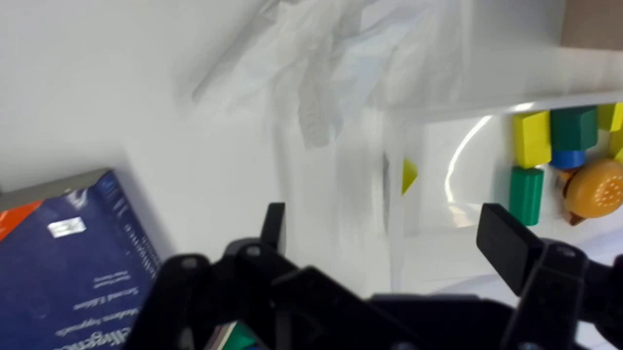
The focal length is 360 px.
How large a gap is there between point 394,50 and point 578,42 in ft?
0.561

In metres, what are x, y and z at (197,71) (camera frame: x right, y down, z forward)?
(-0.107, -0.097, 0.327)

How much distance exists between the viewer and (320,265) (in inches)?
16.90

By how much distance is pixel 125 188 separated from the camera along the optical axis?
1.190ft

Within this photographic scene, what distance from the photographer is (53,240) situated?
0.317 meters

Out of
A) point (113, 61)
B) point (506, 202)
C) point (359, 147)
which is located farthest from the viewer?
point (506, 202)

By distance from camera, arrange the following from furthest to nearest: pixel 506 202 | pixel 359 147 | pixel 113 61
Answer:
pixel 506 202 > pixel 359 147 > pixel 113 61

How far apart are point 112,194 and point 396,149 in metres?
0.285

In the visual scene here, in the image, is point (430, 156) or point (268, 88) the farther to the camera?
point (430, 156)

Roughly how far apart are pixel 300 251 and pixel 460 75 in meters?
0.256

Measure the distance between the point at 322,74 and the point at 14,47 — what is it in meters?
0.265

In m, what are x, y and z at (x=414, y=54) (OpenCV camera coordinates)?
(0.096, -0.117, 0.342)

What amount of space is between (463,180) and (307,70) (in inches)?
8.49

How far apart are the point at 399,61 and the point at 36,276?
0.393m

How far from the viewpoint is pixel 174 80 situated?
329 millimetres

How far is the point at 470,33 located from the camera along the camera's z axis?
341 mm

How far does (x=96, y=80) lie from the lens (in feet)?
1.054

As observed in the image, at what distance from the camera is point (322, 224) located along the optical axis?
0.407 meters

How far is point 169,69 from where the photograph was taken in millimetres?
324

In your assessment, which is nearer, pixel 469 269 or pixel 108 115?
pixel 108 115

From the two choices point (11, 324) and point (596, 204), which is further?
point (596, 204)

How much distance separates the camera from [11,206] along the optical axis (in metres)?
0.302

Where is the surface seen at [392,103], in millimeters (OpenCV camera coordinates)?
(79, -74, 361)
